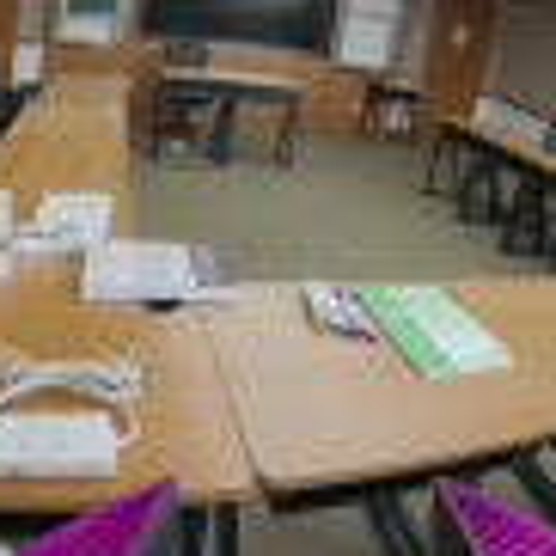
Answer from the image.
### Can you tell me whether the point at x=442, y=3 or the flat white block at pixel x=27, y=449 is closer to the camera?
the flat white block at pixel x=27, y=449

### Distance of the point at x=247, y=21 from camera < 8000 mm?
yes

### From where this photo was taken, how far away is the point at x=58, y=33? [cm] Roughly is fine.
497 cm

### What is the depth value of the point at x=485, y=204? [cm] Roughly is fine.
474 cm

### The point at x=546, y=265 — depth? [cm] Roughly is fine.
366 cm

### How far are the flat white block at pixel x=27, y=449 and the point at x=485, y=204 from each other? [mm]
4838 mm

